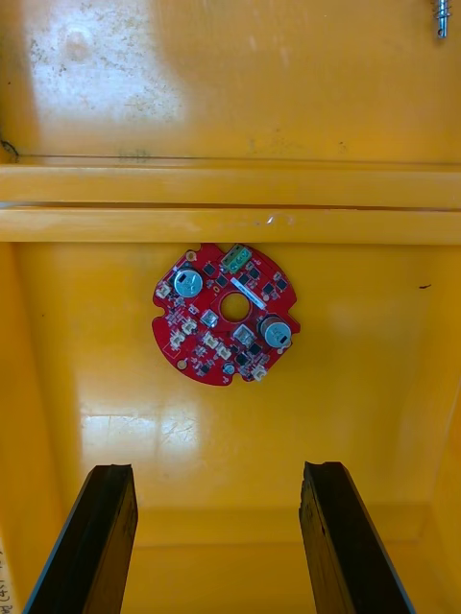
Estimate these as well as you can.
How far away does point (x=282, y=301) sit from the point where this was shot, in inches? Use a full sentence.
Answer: The camera is separated from point (x=282, y=301) by 9.6 inches.
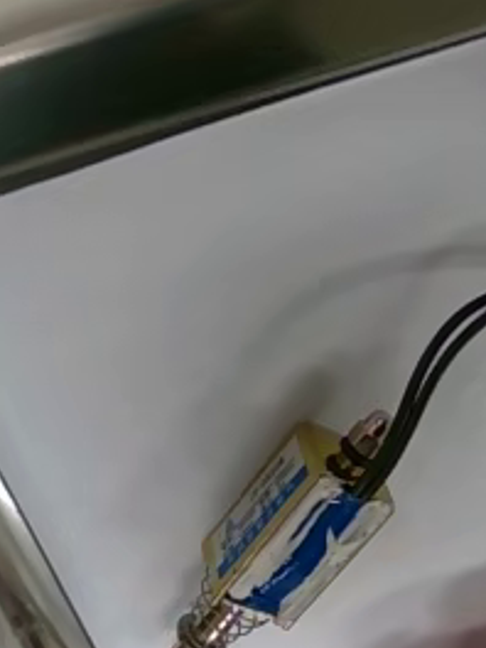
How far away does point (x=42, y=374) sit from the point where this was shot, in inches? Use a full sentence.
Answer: The camera is separated from point (x=42, y=374) by 5.5 inches.
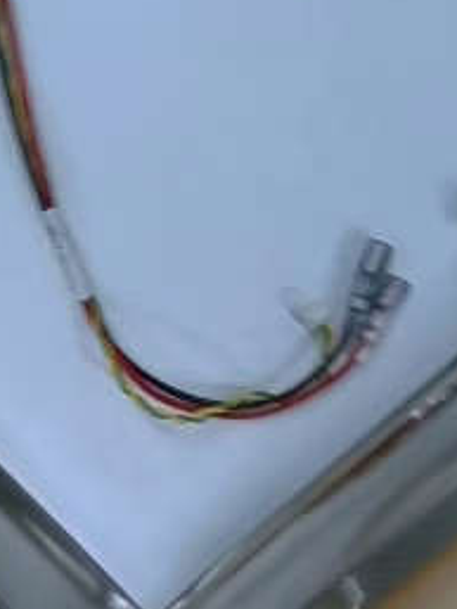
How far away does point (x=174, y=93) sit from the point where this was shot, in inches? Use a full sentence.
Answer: The camera is separated from point (x=174, y=93) by 9.0 inches.
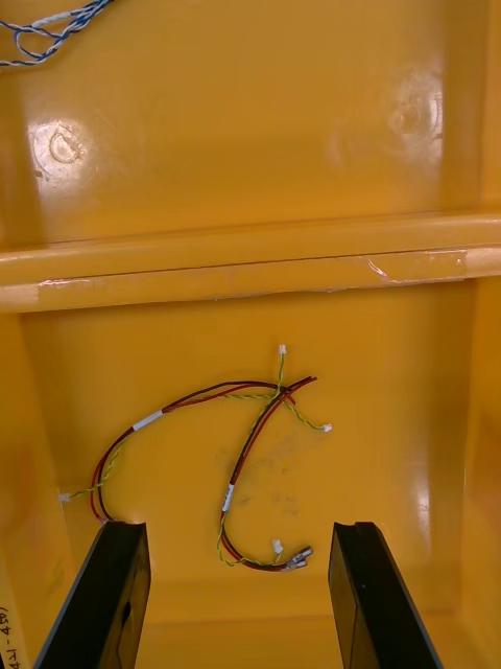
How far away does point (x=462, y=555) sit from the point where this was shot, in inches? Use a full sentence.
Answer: The camera is separated from point (x=462, y=555) by 12.3 inches.
